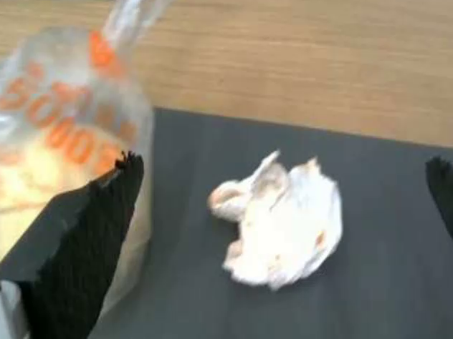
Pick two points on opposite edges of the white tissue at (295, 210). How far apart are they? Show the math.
True span: about 6.2 cm
Edges: (227, 252), (337, 186)
Span in pixels = sqrt((337 - 227)^2 + (252 - 186)^2) = 128 px
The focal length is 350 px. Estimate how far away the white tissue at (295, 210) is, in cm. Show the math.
Distance from the camera = focal length * true span / span in pixels = 350 * 6.2 / 128 = 17.0 cm
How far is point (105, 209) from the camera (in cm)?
9.7
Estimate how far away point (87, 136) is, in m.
0.15
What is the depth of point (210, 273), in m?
0.18
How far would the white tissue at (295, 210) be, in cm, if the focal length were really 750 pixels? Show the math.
Distance from the camera = focal length * true span / span in pixels = 750 * 6.2 / 128 = 36.3 cm
